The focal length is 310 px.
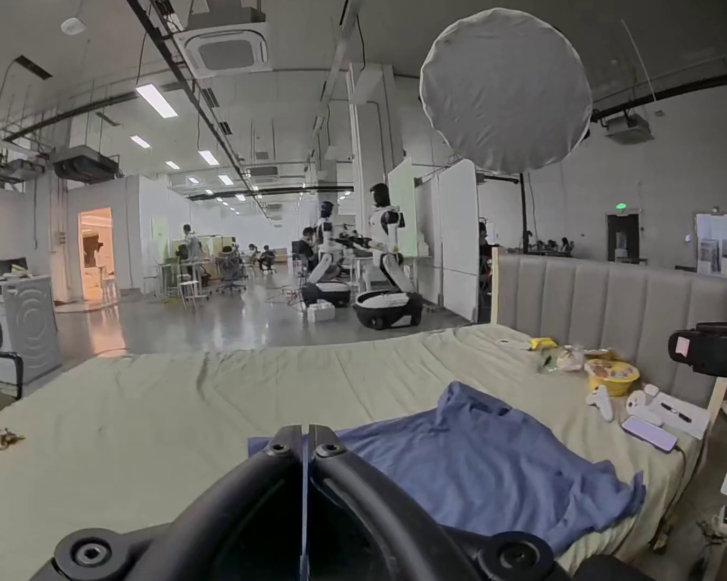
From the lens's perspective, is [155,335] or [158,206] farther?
[158,206]

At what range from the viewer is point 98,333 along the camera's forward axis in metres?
2.990

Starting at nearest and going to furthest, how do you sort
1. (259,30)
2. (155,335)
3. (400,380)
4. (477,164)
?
(400,380) → (477,164) → (259,30) → (155,335)

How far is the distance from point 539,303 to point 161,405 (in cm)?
142.8

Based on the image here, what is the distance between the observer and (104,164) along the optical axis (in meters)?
4.750

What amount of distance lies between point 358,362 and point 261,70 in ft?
12.572

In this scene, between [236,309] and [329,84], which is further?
[329,84]

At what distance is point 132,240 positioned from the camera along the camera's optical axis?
220.03 inches

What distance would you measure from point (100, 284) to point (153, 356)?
6526 millimetres

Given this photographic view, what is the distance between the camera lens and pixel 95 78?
3473mm

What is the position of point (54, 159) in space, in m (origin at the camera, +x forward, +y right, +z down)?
(3.667, -6.204, -2.871)

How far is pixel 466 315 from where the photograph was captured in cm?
335.6

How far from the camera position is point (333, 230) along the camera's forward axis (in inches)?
166.82

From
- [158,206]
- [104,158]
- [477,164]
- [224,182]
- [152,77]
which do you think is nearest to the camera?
[477,164]

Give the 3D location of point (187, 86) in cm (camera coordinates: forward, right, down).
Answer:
(349.5, -255.3, -323.3)

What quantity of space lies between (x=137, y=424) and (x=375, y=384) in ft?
2.195

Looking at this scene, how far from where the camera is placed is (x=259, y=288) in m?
6.251

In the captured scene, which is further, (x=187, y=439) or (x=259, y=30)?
(x=259, y=30)

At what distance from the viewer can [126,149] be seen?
5.461 metres

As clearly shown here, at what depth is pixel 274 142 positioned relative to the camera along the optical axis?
24.570 ft

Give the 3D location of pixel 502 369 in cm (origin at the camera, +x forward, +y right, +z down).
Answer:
(95.5, 47.3, 25.9)

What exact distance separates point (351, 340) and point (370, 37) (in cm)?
560.2

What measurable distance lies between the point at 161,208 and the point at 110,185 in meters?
1.465
